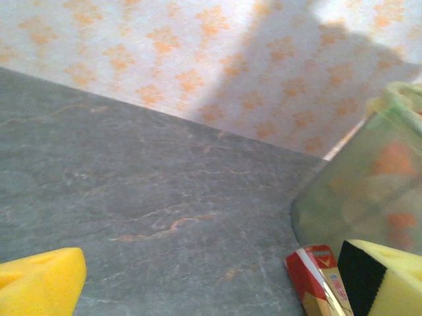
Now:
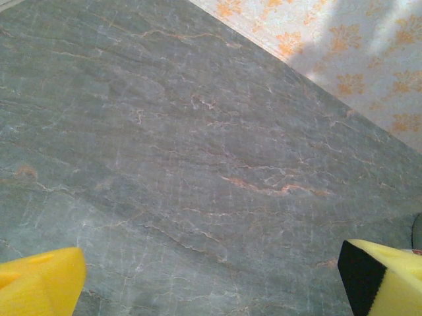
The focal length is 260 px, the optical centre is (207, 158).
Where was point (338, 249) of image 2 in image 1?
[233, 259]
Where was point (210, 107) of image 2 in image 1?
[85, 177]
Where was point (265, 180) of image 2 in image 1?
[153, 225]
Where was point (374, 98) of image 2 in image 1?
[234, 118]
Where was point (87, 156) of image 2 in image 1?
out of view
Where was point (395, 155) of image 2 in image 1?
[266, 157]
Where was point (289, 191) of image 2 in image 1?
[177, 226]
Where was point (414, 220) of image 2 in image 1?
[291, 207]
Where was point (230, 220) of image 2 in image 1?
[125, 276]
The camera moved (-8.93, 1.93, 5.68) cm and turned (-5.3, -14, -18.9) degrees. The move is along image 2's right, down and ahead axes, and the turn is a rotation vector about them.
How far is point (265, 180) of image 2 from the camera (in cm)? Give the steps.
Same point in image 1: (153, 225)
Lens distortion: small
Corrected for the turn = (153, 225) rotated by (5.3, 14, 18.9) degrees = (203, 189)
Parallax in x = 203 - 265 = -62 px
Pixels from centre = 203 - 207 = -4 px
Depth = (focal length * move right - pixels from centre * move ahead) / parallax = (260 * (-8.93) - (-4) * 5.68) / (-62) = (-2321.8 - (-22.72)) / (-62) = -2299.08 / (-62) = 37.1 cm
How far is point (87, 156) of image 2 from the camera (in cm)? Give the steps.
Same point in image 1: out of view, so can't triangulate
Depth ≈ 28.9 cm
